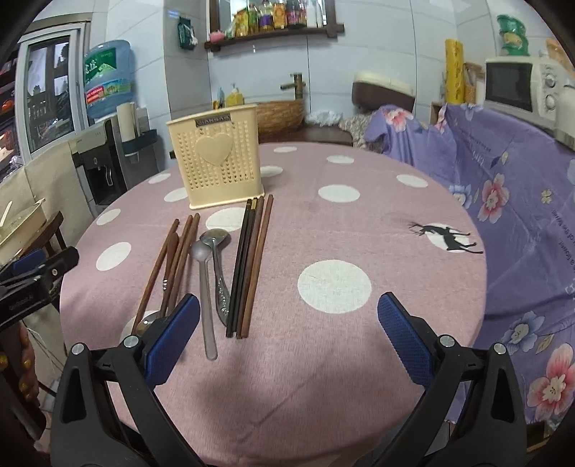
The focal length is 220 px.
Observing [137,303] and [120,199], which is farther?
[120,199]

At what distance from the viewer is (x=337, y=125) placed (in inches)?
40.00

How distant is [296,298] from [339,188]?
246 millimetres

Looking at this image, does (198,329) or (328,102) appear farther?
(328,102)

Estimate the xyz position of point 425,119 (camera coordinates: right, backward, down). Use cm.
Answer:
(76.7, -94.4, -62.7)

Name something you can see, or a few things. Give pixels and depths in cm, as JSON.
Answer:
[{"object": "brown chopsticks", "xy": [173, 259], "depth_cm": 23.7}, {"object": "cream utensil holder", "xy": [216, 158], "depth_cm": 31.2}, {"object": "dark chopsticks", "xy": [241, 266], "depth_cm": 22.9}]

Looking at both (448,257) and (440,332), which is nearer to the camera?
(440,332)

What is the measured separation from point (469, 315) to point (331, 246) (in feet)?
0.570

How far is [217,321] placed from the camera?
0.176 m

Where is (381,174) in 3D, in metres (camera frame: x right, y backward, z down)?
(0.200, -0.433, -0.122)

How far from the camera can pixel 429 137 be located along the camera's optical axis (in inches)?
24.18

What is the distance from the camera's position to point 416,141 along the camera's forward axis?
1.998ft

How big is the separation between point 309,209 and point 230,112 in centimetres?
18.5

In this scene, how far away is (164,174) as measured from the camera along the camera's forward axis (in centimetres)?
56.0

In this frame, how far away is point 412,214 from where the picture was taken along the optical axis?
0.299m

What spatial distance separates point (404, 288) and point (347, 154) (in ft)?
1.529

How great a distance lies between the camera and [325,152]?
0.589 metres

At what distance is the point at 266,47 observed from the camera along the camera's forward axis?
88.8cm
